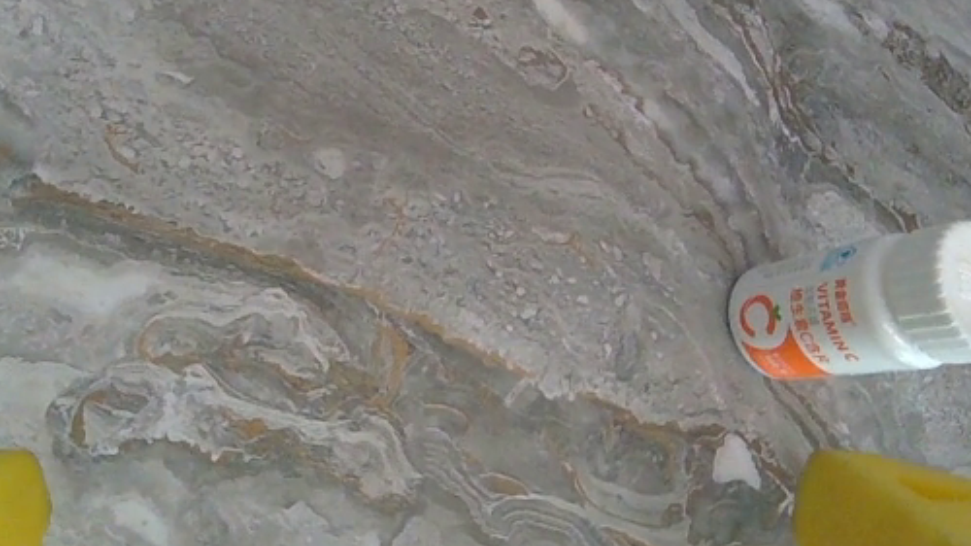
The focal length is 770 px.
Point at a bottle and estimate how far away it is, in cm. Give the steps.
Pixel: (911, 302)
Endpoints: (868, 240), (883, 369)
Apparent span = √((883 - 868)² + (369 - 240)²) = 130 px
Physical span ≈ 4.1 cm
Depth = focal length × physical span / apparent span = 770 × 4.1 / 130 = 24.3 cm
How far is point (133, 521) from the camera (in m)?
0.198
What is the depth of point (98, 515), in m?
0.195
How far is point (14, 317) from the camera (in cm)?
20.0
